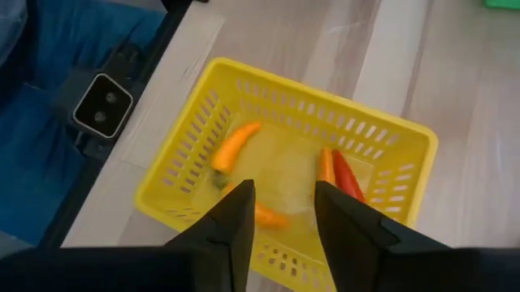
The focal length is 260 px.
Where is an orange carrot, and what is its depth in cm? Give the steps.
Position in the image: (224, 157)
Edge pixels: (217, 170), (249, 123)
Size in the image = √((249 − 217)² + (170 − 123)²) = 57 px
Actual size ≈ 4.6 cm
Depth = focal length × actual size ÷ size in the image = 260 × 4.6 ÷ 57 = 21.0 cm
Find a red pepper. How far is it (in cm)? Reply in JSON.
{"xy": [347, 183], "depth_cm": 18.9}
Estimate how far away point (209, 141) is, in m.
0.204
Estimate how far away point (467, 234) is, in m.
0.186
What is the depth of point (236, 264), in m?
0.067
